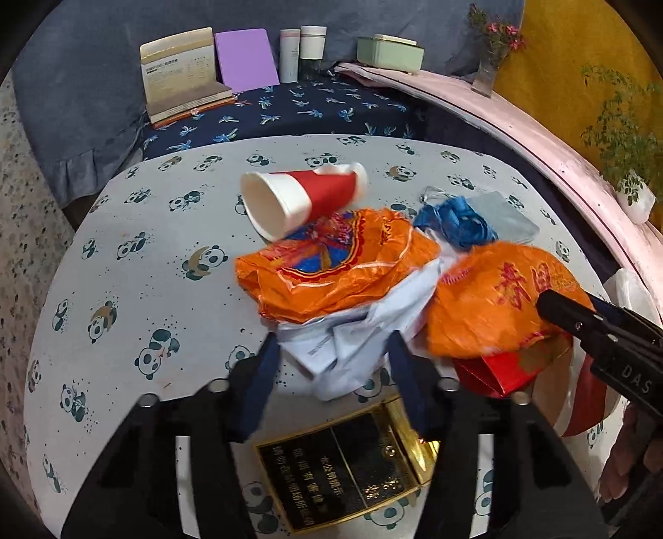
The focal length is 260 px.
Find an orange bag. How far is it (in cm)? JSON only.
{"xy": [344, 261], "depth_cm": 15.7}
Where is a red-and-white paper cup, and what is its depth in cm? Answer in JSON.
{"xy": [279, 201], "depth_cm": 14.4}
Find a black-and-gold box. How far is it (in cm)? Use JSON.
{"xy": [330, 474], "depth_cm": 9.1}
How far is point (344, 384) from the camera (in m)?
0.124
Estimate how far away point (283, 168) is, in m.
0.253
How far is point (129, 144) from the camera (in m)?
0.465
